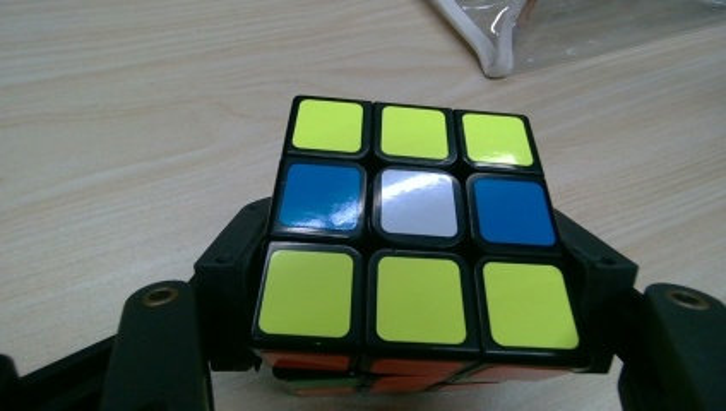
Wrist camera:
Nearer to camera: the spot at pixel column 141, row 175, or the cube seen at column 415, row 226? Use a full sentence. Looking at the spot at pixel column 141, row 175 and the cube seen at column 415, row 226, the camera sits closer to the cube seen at column 415, row 226.
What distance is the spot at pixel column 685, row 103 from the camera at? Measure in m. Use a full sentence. The distance between the lens and the spot at pixel column 685, row 103 is 0.184 m.
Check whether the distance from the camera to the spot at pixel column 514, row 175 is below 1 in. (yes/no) no
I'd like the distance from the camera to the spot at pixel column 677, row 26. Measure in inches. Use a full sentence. Looking through the camera, the spot at pixel column 677, row 26 is about 8.6 in away.
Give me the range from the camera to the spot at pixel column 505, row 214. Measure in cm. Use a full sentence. Looking through the camera, the spot at pixel column 505, row 214 is about 7.0 cm away.
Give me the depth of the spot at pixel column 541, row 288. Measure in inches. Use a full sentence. The spot at pixel column 541, row 288 is at a depth of 2.5 in.
